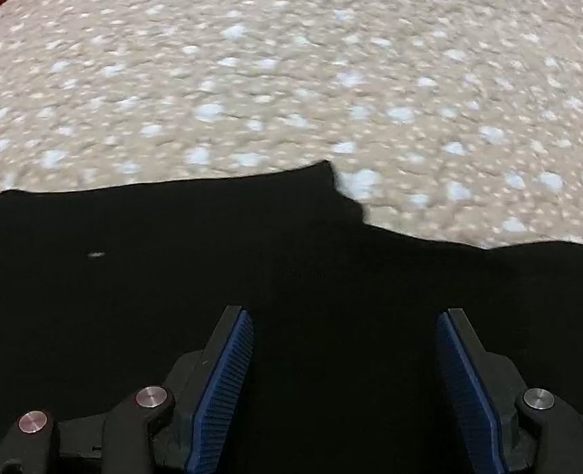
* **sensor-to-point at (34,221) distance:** 156mm.
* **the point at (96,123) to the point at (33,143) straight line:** 44mm.
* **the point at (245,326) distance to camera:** 120mm.
